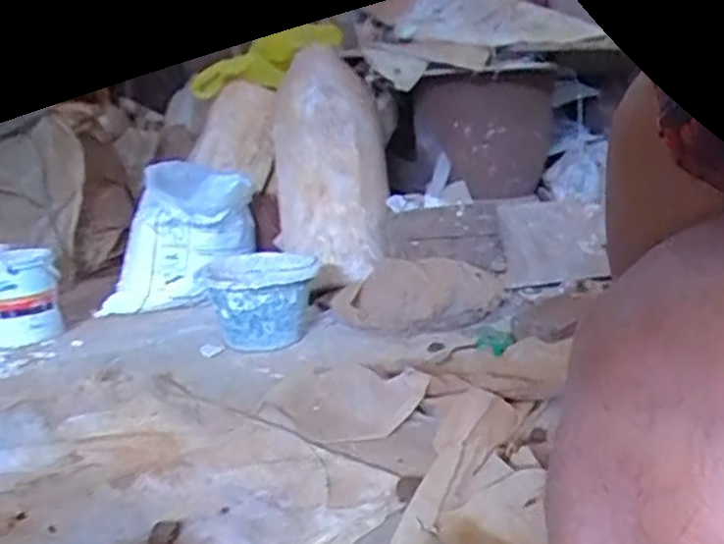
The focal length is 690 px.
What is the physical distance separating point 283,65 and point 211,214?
0.55 m

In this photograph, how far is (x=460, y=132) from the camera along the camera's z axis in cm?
186.0

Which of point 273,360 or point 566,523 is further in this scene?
point 273,360

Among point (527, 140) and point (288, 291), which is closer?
point (288, 291)

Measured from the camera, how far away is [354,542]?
0.78 meters

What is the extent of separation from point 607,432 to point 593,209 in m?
1.90

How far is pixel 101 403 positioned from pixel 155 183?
1.859ft

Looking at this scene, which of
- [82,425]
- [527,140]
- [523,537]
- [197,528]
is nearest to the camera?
[523,537]

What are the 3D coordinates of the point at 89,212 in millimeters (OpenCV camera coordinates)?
(-839, -183, 2118)

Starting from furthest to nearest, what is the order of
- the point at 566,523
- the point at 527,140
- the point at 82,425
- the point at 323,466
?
the point at 527,140 > the point at 82,425 > the point at 323,466 > the point at 566,523

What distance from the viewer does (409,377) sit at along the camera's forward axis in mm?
982

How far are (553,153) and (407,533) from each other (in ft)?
5.00

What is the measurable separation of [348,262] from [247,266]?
29.4 centimetres

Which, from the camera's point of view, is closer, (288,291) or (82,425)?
(82,425)

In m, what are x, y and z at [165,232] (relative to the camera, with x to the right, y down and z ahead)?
(-0.457, -0.092, 1.596)

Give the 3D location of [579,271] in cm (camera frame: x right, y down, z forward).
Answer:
(56.2, -0.1, 177.7)

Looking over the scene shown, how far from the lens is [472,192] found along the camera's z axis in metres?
1.81

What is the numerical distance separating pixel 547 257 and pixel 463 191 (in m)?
0.28

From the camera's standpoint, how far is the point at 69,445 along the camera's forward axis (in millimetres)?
1005

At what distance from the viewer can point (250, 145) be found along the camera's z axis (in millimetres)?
1990

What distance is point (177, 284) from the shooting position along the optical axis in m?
1.66

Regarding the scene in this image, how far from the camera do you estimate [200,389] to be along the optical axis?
121.0 cm

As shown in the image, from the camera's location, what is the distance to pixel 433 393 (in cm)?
98.2
